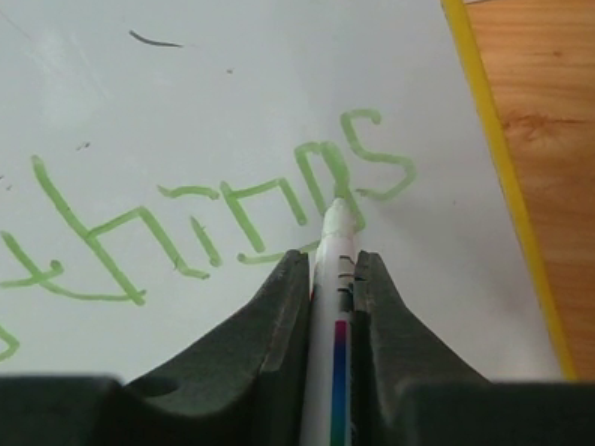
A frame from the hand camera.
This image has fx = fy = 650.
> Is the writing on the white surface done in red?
No, the writing is green.
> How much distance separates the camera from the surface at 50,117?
18.4 centimeters.
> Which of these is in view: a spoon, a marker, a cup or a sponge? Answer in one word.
Marker
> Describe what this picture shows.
A dark two-fingered gripper holds a white marker against a white board with green handwriting and a yellow edge, lying on a wooden surface.
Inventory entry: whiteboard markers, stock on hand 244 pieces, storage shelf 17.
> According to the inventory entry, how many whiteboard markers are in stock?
244 pieces
